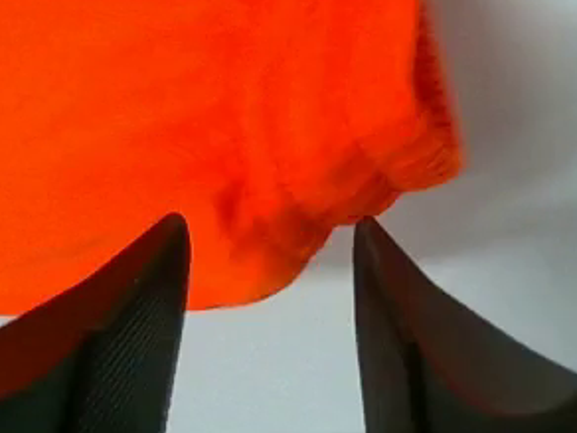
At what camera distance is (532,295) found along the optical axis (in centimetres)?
25.0

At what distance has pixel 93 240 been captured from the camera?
294mm

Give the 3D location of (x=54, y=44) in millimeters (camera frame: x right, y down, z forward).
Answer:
(-85, -63, 277)

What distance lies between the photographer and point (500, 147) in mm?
234

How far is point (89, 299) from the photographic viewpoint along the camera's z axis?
0.340 feet

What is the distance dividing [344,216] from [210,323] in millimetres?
118

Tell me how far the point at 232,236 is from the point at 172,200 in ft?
0.092

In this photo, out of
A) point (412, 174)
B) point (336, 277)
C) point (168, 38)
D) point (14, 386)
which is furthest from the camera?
point (336, 277)

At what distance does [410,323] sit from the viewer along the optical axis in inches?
3.73

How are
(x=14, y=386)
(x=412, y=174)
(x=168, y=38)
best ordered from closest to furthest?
(x=14, y=386)
(x=412, y=174)
(x=168, y=38)

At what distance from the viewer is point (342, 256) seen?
0.914 ft

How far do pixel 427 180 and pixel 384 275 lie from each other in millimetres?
116

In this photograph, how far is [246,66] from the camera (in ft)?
0.777

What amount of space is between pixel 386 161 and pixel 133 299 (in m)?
0.122

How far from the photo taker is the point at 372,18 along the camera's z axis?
20.9cm

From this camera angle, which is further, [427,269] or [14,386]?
[427,269]

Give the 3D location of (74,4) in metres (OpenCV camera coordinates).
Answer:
(-0.075, -0.074, 0.267)

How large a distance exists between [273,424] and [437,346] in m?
0.254

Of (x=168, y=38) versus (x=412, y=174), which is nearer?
(x=412, y=174)

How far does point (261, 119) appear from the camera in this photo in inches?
9.23

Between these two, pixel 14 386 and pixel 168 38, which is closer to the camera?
pixel 14 386

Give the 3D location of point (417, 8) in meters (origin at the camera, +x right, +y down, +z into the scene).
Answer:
(0.035, -0.057, 0.207)

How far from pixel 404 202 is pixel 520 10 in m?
0.074
